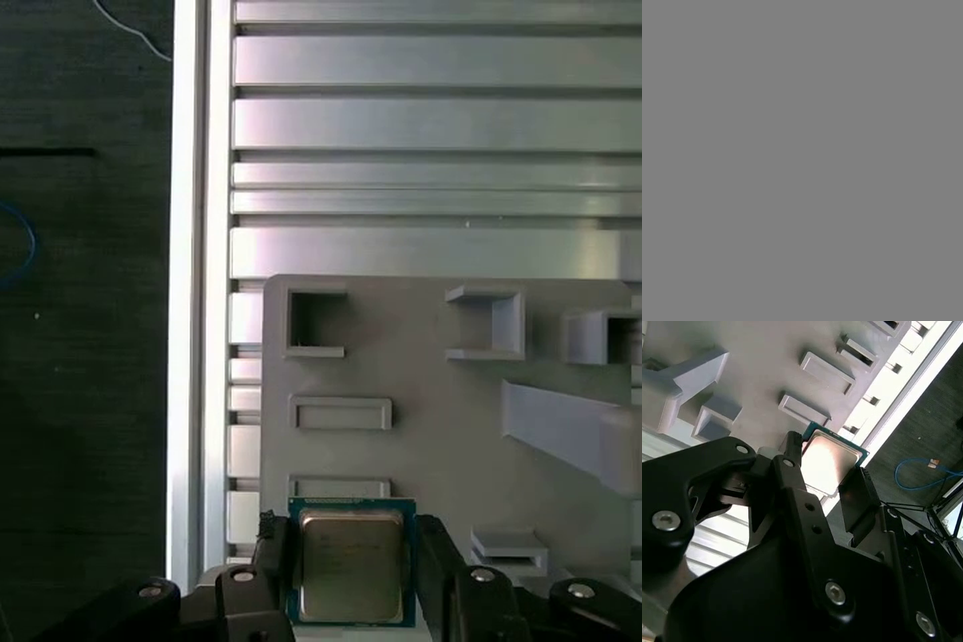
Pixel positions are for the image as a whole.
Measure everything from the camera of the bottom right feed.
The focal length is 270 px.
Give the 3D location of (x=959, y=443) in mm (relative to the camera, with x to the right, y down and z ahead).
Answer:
(746, -180, 1236)

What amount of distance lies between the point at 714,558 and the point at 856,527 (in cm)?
36.6

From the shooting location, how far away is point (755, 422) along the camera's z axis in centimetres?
30.2

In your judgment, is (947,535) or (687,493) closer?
(687,493)

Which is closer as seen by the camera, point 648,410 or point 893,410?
point 648,410

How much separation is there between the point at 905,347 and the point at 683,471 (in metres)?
0.266

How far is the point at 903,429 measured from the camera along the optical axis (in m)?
1.210

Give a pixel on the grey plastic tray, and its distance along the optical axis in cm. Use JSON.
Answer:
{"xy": [759, 374], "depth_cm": 27.4}

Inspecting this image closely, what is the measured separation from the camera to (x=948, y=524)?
1.309 m

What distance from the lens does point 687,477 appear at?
81mm

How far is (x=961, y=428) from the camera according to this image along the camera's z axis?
3.767 feet

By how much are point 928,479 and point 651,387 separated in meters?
1.419

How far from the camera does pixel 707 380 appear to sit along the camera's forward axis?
0.242 metres

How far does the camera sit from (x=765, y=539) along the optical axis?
97 mm

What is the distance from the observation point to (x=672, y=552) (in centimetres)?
6.2

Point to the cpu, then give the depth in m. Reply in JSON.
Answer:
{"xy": [828, 460], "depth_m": 0.149}

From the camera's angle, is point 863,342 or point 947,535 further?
point 947,535

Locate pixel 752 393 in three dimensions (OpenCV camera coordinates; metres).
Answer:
(-0.054, -0.095, 0.284)

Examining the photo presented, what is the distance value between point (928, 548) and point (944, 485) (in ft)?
4.686
